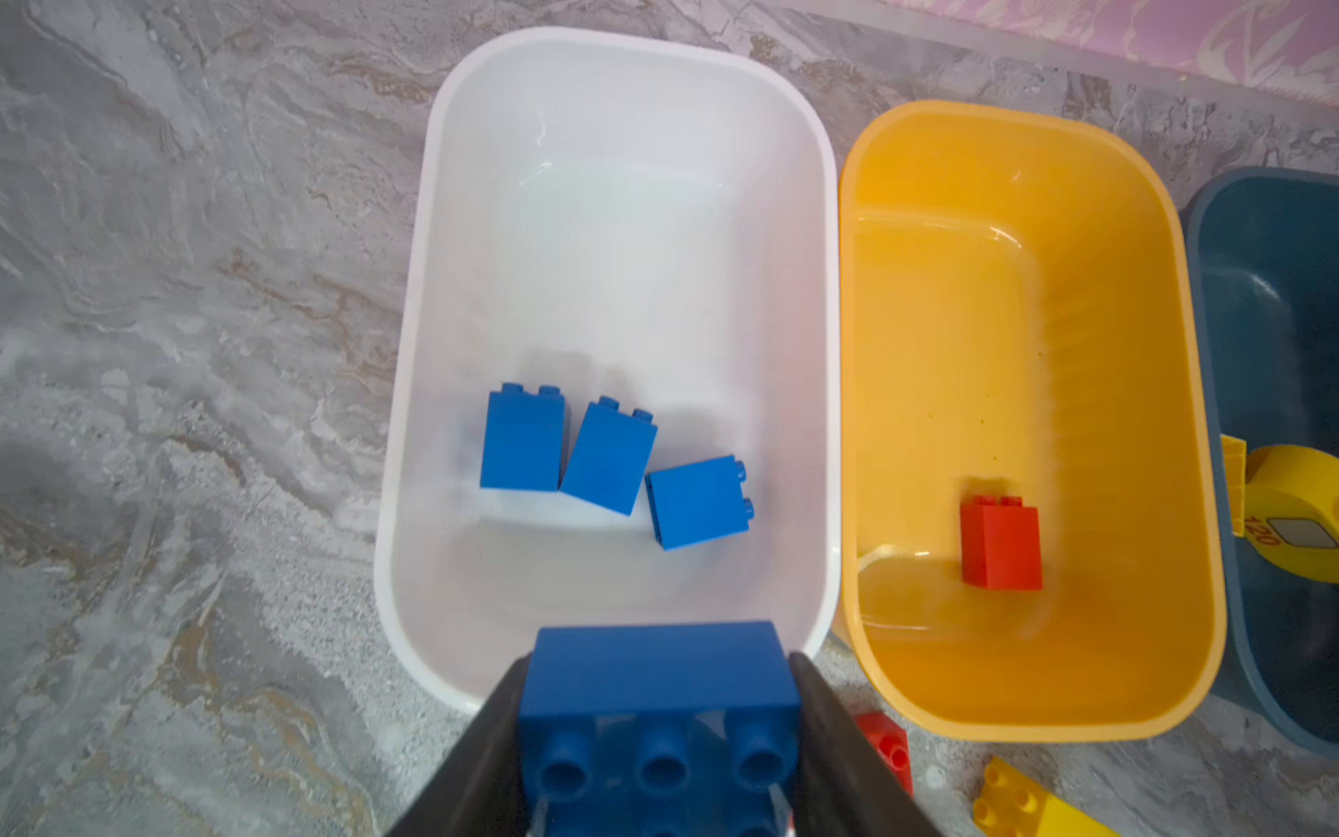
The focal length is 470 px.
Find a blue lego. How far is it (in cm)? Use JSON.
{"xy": [699, 503], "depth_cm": 20.4}
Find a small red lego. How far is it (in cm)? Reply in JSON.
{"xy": [1001, 530], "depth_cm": 23.4}
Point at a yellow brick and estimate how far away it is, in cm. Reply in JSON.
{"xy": [1015, 809], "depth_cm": 21.6}
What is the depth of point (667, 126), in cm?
22.8
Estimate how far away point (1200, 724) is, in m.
0.252
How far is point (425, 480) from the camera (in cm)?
17.9
